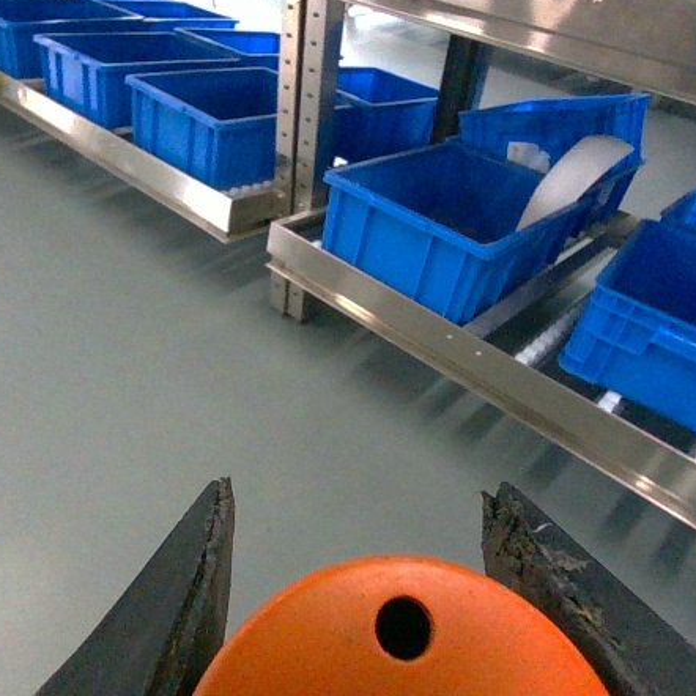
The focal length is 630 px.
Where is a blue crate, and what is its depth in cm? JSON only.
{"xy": [402, 216], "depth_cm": 106.8}
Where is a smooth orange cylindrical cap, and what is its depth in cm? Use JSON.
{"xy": [378, 625], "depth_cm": 6.6}
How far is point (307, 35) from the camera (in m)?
1.173
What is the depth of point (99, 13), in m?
2.306
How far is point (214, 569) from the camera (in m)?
0.079
